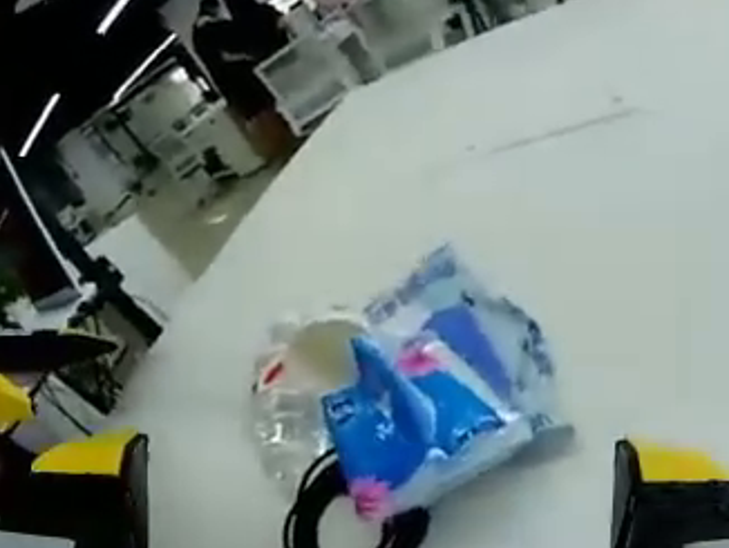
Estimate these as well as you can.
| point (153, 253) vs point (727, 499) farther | point (153, 253) |
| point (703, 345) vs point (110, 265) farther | point (110, 265) |
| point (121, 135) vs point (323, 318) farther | point (121, 135) |
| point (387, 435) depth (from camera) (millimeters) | 282 |
